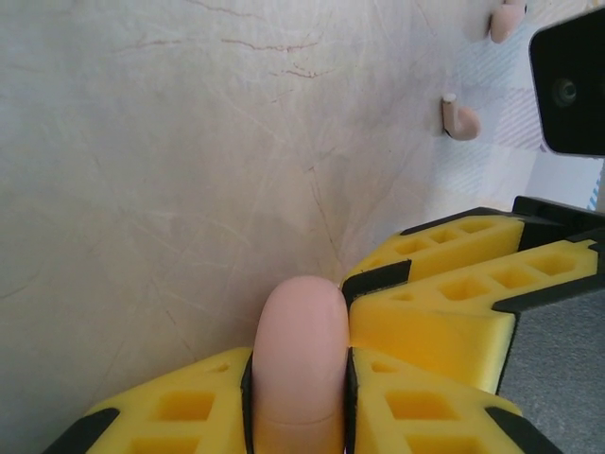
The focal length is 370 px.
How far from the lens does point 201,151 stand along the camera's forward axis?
7.2 centimetres

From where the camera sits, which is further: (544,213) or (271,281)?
(544,213)

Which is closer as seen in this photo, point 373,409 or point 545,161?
point 373,409

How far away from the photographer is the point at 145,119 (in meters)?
0.061

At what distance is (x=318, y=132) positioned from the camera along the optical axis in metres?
0.099

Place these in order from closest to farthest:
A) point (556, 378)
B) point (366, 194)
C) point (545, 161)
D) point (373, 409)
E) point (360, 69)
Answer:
point (373, 409) → point (556, 378) → point (360, 69) → point (366, 194) → point (545, 161)

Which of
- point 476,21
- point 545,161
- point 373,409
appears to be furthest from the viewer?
point 545,161

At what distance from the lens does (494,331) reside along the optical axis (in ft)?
0.253

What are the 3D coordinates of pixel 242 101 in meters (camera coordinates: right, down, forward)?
(-0.011, -0.026, 0.076)

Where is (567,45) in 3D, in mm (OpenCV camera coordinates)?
(86, -58, 116)

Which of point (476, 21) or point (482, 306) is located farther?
point (476, 21)

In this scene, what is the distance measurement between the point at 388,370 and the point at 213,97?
6.4 cm

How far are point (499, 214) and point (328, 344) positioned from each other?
8.7cm

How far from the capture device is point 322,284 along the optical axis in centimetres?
8.7

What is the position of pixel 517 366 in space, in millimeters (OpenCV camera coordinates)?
(48, 30, 80)

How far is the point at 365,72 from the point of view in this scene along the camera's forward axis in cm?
10.9

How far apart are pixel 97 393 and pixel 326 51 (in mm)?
91

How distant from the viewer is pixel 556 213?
5.13 inches

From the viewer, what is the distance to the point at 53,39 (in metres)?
0.048

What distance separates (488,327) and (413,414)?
2.5 centimetres

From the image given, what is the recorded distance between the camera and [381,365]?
0.078 metres

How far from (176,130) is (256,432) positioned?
61mm

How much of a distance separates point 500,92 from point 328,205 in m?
0.195
